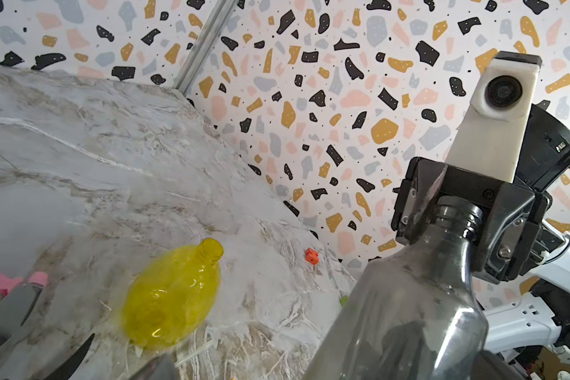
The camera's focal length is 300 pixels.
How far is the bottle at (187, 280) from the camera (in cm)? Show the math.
Real span ≈ 14.1 cm
Opposite edges: (130, 338), (221, 246)
Span in the image = √((221 - 130)² + (338 - 246)²) = 129 px
Depth = focal length × real span / span in the image = 300 × 14.1 / 129 = 32.8 cm
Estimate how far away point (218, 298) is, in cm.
45.2
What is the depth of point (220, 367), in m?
0.386
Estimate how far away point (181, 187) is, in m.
0.558
